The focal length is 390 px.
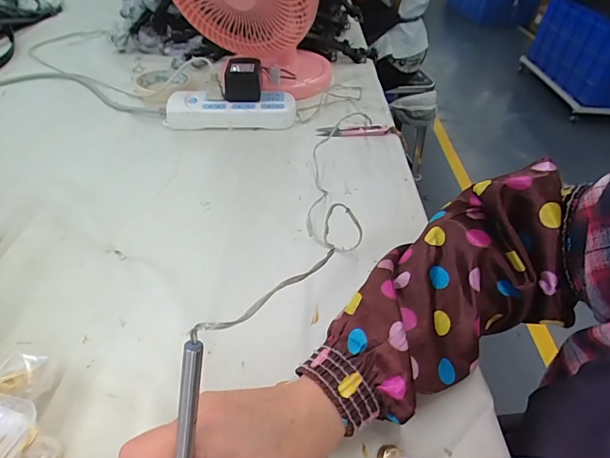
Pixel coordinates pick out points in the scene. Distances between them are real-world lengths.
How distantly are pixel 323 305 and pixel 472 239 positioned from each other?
5.37 inches

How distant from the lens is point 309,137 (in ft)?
1.866

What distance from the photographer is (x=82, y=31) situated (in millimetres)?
863

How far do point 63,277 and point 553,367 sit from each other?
17.34 inches

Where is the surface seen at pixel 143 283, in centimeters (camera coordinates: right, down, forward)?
(-14.8, 4.9, 36.0)

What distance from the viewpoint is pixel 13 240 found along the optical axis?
0.392 meters

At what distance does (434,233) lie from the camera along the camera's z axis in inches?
11.87

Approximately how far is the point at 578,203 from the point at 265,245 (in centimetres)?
26.4

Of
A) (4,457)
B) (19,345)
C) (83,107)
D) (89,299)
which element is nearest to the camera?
(4,457)

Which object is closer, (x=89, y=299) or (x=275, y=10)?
(x=89, y=299)

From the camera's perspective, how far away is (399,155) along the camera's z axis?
52.6cm

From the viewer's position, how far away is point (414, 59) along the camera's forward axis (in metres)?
1.332

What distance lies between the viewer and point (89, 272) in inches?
14.48

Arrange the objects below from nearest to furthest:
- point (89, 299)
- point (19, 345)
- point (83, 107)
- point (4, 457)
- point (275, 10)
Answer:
point (4, 457) → point (19, 345) → point (89, 299) → point (275, 10) → point (83, 107)

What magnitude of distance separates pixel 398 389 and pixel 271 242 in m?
0.207

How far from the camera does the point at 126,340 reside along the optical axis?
31.9 centimetres

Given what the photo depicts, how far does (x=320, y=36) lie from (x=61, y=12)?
656 millimetres

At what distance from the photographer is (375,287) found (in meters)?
0.275

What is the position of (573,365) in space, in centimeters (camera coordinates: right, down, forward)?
(20.4, 10.4, 29.9)

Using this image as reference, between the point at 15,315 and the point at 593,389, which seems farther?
the point at 15,315

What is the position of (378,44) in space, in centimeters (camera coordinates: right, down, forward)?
(23.1, -57.6, 122.9)

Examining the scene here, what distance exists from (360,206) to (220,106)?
0.897 ft
